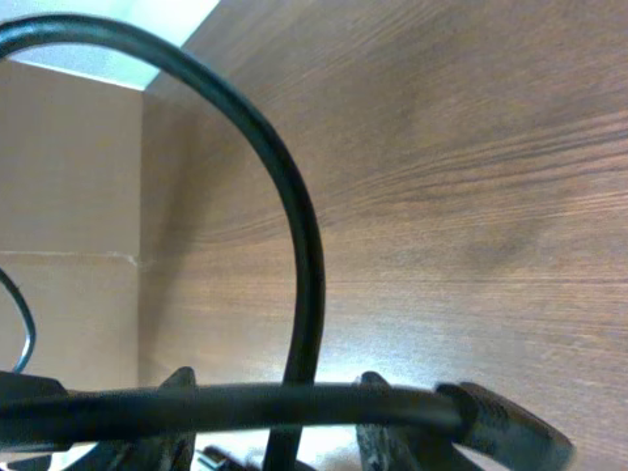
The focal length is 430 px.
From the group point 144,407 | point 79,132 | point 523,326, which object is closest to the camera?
point 144,407

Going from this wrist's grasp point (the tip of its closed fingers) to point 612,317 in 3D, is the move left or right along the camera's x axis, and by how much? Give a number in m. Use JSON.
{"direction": "right", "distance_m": 0.189}

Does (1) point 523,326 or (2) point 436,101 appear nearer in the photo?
(1) point 523,326

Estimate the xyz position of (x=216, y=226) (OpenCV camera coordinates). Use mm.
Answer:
(-159, -14, 680)

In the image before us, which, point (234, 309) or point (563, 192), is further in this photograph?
point (234, 309)

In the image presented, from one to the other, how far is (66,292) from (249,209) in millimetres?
526

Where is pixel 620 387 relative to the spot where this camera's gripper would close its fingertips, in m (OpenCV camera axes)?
(0.191, 0.057, 0.173)

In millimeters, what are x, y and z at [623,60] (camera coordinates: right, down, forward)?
(190, -108, 276)

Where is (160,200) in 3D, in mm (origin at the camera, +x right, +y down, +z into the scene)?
(-328, -74, 880)

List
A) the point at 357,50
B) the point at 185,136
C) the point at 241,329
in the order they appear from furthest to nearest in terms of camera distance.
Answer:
the point at 185,136 > the point at 241,329 > the point at 357,50

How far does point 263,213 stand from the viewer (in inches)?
22.65

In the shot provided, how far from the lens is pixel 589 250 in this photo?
0.284m

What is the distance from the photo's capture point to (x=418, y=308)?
14.98 inches

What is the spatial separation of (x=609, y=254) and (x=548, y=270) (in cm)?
3.6

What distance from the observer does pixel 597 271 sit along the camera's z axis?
28.0cm

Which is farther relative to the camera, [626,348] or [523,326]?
[523,326]

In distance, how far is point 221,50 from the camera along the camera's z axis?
27.64 inches

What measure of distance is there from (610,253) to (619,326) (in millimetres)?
44

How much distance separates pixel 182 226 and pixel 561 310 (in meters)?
0.649

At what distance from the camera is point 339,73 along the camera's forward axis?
1.560 ft

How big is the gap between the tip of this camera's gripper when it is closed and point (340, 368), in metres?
0.373

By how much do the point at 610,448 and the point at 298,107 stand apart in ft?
1.422

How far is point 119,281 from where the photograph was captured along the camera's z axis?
0.933m

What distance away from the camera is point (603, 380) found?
0.275 meters

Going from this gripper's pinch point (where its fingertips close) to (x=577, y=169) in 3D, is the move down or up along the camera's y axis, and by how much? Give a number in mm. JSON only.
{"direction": "up", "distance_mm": 78}

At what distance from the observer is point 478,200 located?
34.3 cm

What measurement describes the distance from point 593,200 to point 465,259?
0.097 metres
